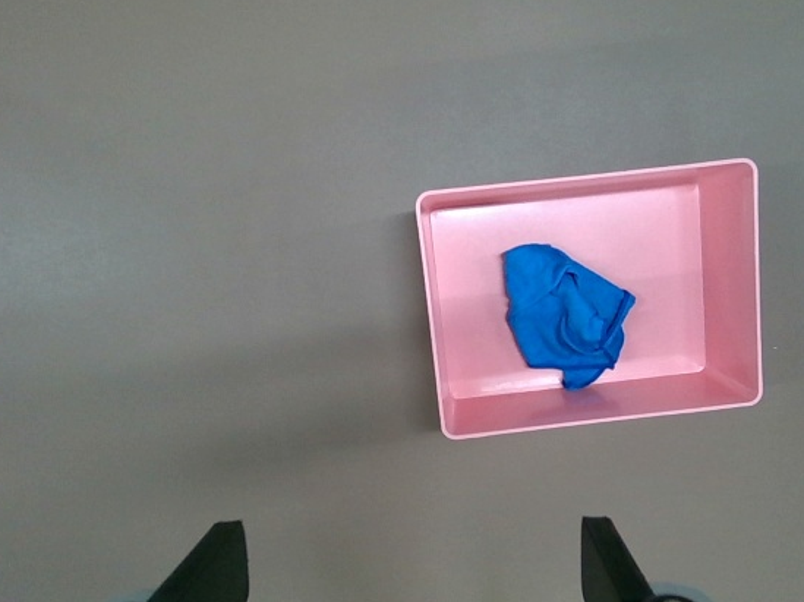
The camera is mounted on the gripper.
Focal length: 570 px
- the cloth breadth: 149 mm
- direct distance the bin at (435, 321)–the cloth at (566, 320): 144 mm
